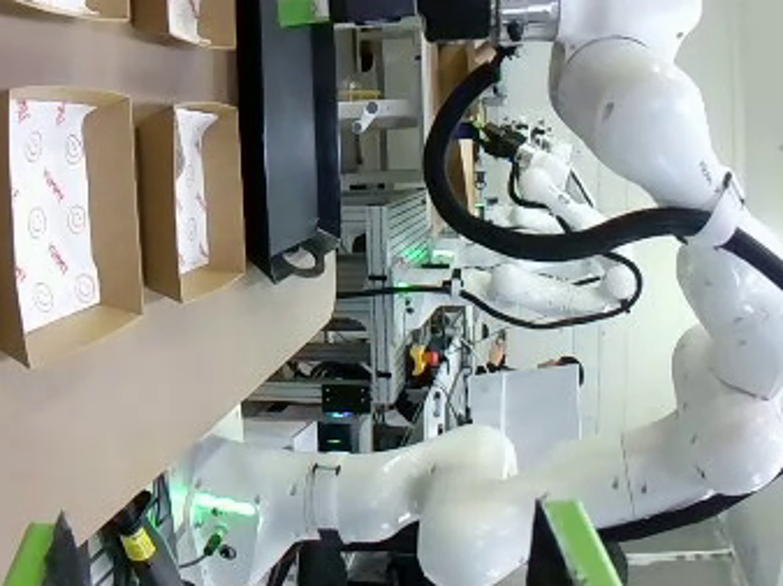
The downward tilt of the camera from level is 10°.
